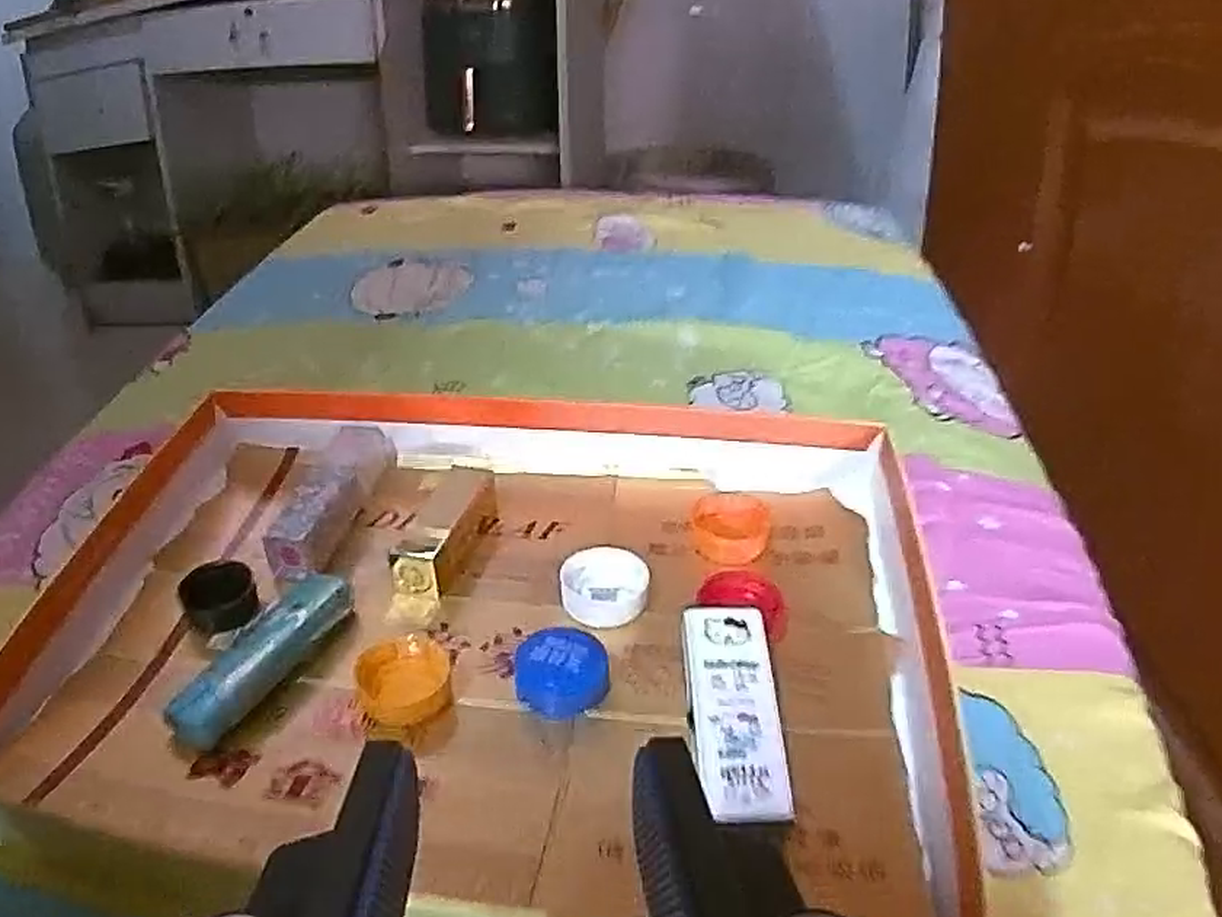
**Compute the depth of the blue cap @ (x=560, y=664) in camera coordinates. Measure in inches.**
10.7 inches

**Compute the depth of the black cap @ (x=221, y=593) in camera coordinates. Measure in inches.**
12.2 inches

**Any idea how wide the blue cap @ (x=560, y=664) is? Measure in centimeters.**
2.9 centimeters

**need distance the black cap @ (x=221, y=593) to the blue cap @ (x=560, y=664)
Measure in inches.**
5.1 inches

